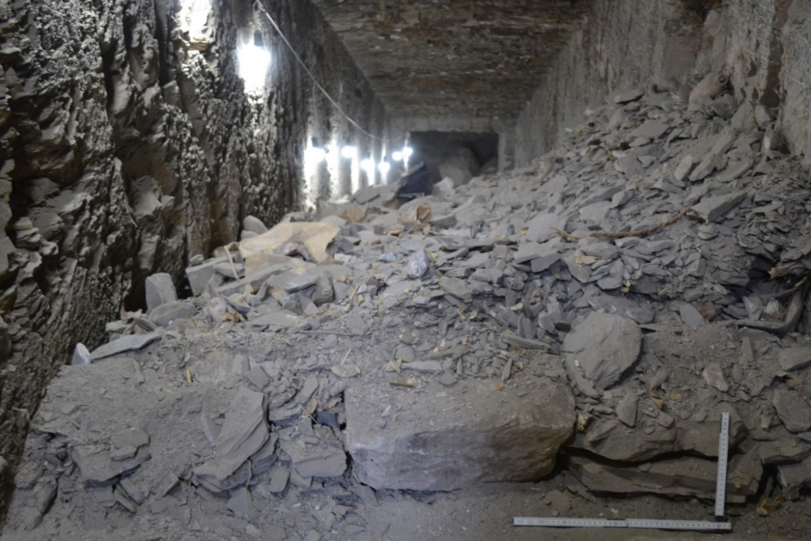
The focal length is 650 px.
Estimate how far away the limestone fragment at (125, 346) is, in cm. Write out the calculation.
Edge pixels: (91, 353), (160, 335)
Real size ≈ 38.5 cm
Size in pixels = √((160 − 91)² + (353 − 335)²) = 71 px
Depth = focal length × real size ÷ size in pixels = 650 × 38.5 ÷ 71 = 352.5 cm
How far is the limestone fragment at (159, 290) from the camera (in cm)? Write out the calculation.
Edge pixels: (152, 274), (152, 312)
Real size ≈ 23.6 cm
Size in pixels = 312 − 274 = 38 px
Depth = focal length × real size ÷ size in pixels = 650 × 23.6 ÷ 38 = 403.7 cm
